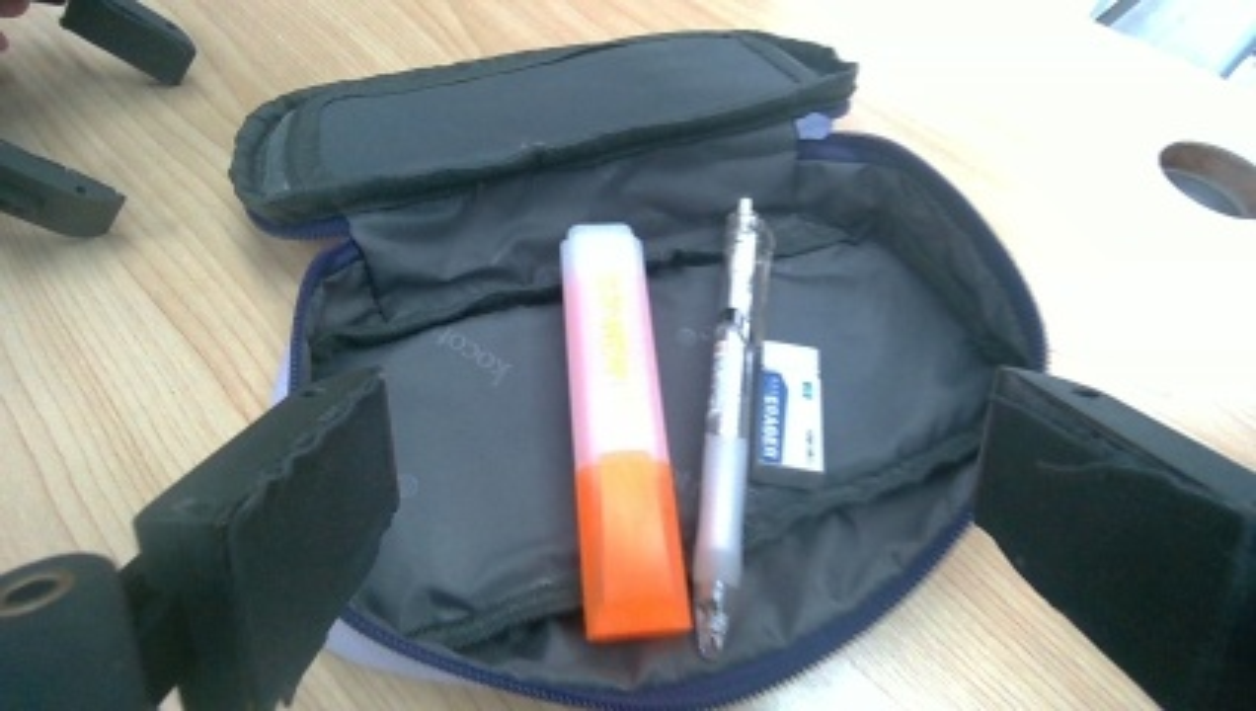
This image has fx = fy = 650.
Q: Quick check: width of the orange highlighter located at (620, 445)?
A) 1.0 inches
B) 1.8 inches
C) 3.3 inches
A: A)
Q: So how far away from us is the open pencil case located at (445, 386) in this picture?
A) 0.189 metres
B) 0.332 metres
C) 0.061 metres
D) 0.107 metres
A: A)
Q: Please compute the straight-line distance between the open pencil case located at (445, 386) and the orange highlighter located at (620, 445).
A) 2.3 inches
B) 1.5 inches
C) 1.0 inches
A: A)
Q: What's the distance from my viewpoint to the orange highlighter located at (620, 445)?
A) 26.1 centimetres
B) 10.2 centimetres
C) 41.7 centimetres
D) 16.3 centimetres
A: D)
